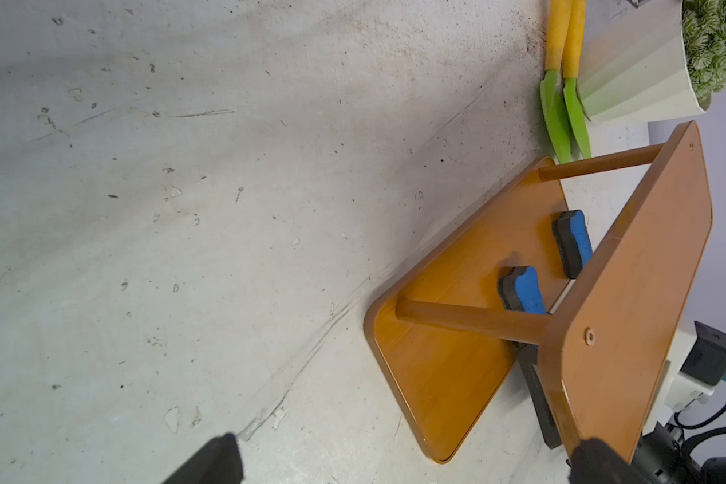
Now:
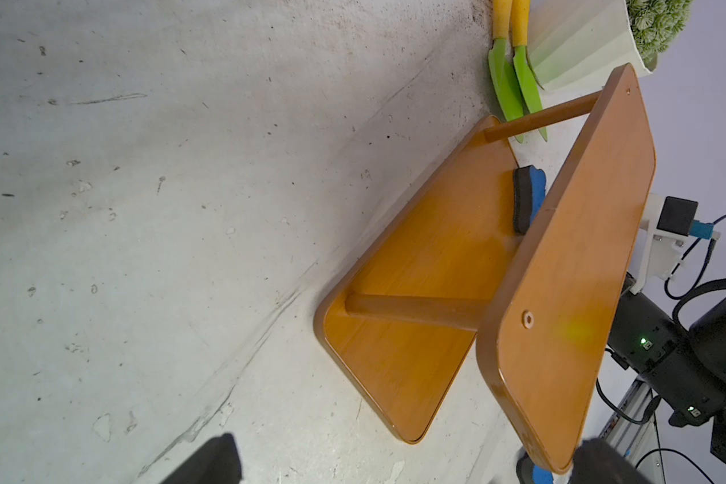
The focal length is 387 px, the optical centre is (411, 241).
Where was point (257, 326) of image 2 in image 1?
[313, 335]
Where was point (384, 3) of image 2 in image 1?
[446, 32]
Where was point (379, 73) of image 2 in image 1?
[437, 99]
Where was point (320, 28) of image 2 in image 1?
[387, 55]
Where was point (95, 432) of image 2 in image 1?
[166, 422]
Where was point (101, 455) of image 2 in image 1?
[168, 445]
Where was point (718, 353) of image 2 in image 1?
moved
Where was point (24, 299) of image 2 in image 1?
[117, 292]
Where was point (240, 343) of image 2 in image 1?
[296, 350]
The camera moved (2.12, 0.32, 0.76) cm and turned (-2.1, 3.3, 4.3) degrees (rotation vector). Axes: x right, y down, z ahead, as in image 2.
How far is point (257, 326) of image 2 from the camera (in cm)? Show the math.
Match in image 1: (313, 335)
Lens distortion: small
Without the rotation = (313, 335) rotated by (2.1, -3.3, -4.3) degrees = (297, 329)
Disparity in x = 297 - 257 = 40 px
Pixels from centre = 297 - 411 = -114 px
Depth = (focal length * move right - pixels from centre * move ahead) / disparity = (387 * 2.12 - (-114) * 0.76) / 40 = (820.44 - (-86.64)) / 40 = 907.08 / 40 = 22.7 cm
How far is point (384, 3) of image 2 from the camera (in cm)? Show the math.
Match in image 1: (446, 32)
Lens distortion: small, but non-square pixels can throw off triangulation
Estimated depth: about 33.0 cm
